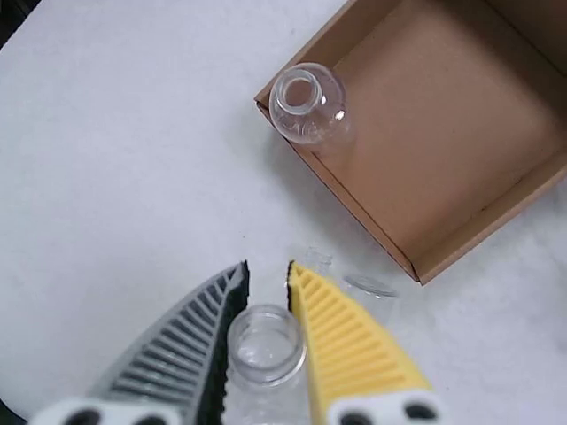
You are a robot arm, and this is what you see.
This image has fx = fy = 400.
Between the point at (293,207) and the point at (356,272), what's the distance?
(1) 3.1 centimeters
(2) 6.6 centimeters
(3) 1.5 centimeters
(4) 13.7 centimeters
2

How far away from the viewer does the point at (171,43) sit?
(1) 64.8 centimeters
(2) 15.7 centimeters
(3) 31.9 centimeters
3

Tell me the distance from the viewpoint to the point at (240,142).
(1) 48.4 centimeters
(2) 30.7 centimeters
2

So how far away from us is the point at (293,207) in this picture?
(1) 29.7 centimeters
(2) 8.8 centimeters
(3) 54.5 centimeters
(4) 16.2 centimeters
1

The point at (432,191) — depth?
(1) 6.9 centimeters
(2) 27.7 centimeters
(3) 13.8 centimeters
2

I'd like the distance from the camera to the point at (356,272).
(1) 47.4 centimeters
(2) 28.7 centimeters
2

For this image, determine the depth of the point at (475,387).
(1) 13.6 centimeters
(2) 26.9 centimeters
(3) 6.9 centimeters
2

